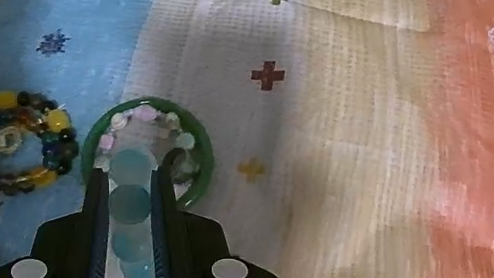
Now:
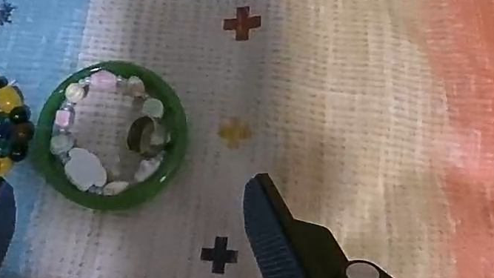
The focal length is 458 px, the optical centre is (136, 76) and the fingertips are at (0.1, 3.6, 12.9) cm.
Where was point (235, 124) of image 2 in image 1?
[253, 163]
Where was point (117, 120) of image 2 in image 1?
[153, 148]
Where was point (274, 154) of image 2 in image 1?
[283, 191]
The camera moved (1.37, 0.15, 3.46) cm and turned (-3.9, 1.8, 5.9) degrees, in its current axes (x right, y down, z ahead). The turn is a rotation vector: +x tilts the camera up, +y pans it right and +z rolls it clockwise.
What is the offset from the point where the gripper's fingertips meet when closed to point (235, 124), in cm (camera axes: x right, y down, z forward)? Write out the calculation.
Match in image 1: (253, 163)
Lens distortion: small
Without the rotation = (253, 163) rotated by (3.9, -1.8, -5.9) degrees = (243, 119)
Parallax in x = 243 - 235 = 8 px, too small to triangulate
Depth by eye ≈ 20.9 cm
Right of the camera = (x - centre x) · depth / focal length = (235 - 136) · 20.9 / 458 = 4.5 cm
Down from the camera = (y - centre y) · depth / focal length = (124 - 76) · 20.9 / 458 = 2.2 cm
Offset = (right, down, depth) - fingertips = (4.5, 2.2, 20.9) - (0.1, 3.6, 12.9) = (4.4, -1.4, 8.0) cm
Between the fingers? no
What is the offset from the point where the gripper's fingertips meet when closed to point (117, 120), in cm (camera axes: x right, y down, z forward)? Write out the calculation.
Match in image 1: (153, 148)
Lens distortion: small
Without the rotation = (153, 148) rotated by (3.9, -1.8, -5.9) degrees = (144, 115)
Parallax in x = 144 - 117 = 27 px
Pixels from centre = 144 - 136 = 8 px
Depth = (focal length · move right - pixels from centre · move ahead) / parallax = (458 · 1.37 - 8 · 3.46) / 27 = (627.46 - 27.68) / 27 = 599.78 / 27 = 22.2 cm
Right of the camera = (x - centre x) · depth / focal length = (117 - 136) · 22.2 / 458 = -0.9 cm
Down from the camera = (y - centre y) · depth / focal length = (120 - 76) · 22.2 / 458 = 2.1 cm
Offset = (right, down, depth) - fingertips = (-0.9, 2.1, 22.2) - (0.1, 3.6, 12.9) = (-1.0, -1.5, 9.3) cm
Between the fingers? no
